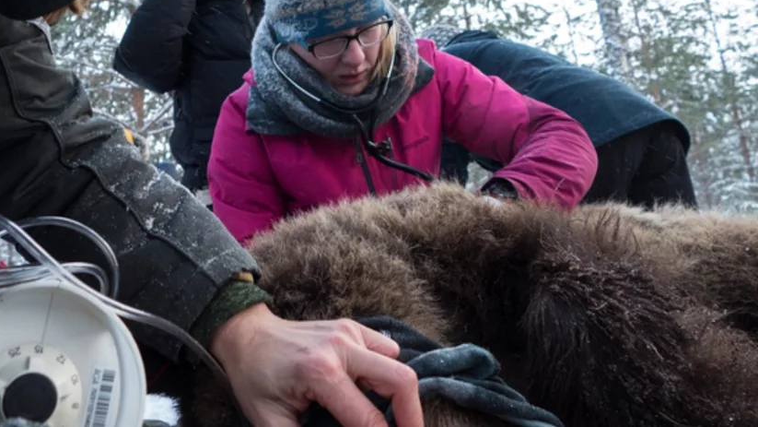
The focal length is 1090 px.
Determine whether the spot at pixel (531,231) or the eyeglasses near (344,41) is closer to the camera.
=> spot at pixel (531,231)
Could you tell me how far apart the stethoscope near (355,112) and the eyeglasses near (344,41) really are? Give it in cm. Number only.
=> 11
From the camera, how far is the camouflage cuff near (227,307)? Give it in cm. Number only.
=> 105
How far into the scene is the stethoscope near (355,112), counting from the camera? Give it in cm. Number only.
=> 158
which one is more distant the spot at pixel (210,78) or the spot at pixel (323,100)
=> spot at pixel (210,78)
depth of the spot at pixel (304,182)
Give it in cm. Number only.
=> 155
